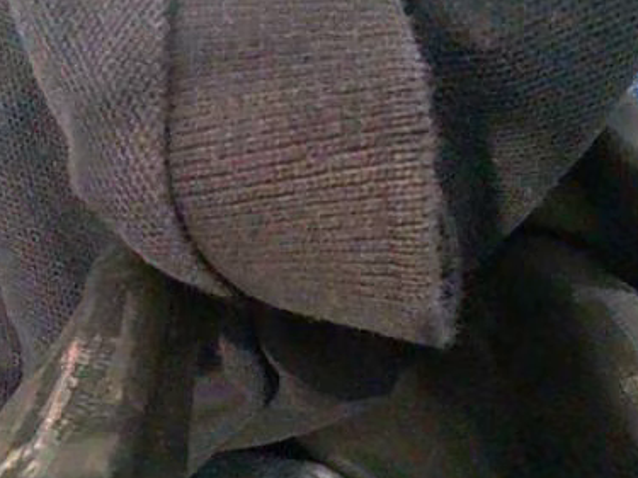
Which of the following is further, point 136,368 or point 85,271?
point 85,271

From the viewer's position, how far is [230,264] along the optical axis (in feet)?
0.220

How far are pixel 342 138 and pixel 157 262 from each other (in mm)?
23

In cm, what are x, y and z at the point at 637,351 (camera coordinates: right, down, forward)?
(3.0, 1.0, 6.8)

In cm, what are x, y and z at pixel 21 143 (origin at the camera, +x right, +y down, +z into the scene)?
(-3.7, -1.2, 8.5)

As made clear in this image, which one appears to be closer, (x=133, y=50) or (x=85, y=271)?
(x=133, y=50)

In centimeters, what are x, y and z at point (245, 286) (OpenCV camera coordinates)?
(-0.7, 0.5, 7.1)

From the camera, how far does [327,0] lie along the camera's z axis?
6.4cm

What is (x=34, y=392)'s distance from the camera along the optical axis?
6.3 cm

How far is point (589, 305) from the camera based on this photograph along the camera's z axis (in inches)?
2.87

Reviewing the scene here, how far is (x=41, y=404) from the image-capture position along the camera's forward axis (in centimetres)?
6.1

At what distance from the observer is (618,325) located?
0.231 feet

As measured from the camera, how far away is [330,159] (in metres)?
0.060

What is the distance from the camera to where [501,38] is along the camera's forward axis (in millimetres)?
63

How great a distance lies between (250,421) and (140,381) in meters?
0.049

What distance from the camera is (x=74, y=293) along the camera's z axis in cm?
9.2

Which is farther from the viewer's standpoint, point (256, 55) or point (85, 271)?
point (85, 271)

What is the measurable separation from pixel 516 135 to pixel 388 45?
16 millimetres

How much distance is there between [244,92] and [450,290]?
2.6cm

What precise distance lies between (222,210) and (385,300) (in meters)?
0.017

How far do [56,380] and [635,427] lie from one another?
5.1 cm
